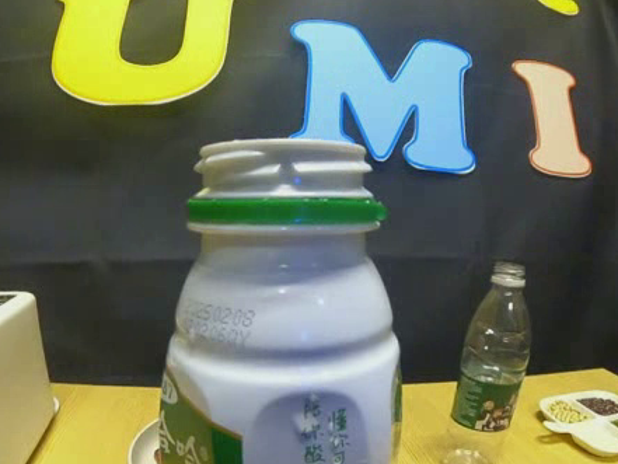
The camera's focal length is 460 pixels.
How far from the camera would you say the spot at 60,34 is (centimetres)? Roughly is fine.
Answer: Maybe 58 centimetres.
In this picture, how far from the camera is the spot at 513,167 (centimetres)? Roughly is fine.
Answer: I'd estimate 79 centimetres.
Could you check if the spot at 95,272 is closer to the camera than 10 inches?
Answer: no
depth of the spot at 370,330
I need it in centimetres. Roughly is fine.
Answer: About 8 centimetres from the camera.
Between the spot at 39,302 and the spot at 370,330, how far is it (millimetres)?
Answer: About 625 millimetres.
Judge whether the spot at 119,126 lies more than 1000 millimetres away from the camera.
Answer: no
